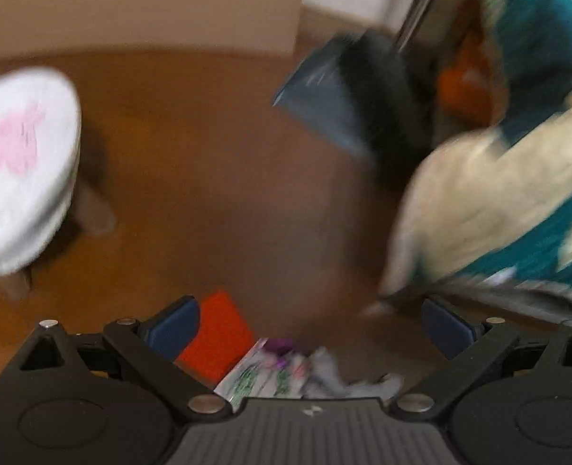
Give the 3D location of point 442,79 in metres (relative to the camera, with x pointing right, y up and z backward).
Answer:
(0.242, 0.237, -0.478)

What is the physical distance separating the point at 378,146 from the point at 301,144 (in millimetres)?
125

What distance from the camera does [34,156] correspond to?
0.31 m

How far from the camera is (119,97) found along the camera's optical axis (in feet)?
1.88

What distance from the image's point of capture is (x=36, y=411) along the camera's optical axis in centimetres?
5.0

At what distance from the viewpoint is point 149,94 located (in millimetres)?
579

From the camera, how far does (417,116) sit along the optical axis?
1.596 feet

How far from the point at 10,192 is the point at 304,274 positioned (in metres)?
0.38

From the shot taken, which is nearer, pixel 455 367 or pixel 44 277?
pixel 455 367

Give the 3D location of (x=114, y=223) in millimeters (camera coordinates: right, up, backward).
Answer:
(-253, 10, -480)

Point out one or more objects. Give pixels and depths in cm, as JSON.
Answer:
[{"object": "wipes packet", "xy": [268, 373], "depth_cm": 37.2}, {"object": "orange paper", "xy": [216, 337], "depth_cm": 42.2}, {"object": "blue dustpan", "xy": [330, 103], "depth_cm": 59.1}]

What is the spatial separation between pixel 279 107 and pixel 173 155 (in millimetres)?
197

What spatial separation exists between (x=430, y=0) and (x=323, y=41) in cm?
26.2

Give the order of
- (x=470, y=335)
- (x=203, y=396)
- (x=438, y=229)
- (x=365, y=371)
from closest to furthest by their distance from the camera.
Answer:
(x=203, y=396) < (x=470, y=335) < (x=438, y=229) < (x=365, y=371)

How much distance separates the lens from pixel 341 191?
52.7cm

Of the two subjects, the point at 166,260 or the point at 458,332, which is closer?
the point at 458,332

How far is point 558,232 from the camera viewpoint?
194mm

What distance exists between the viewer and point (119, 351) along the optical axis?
0.08 meters
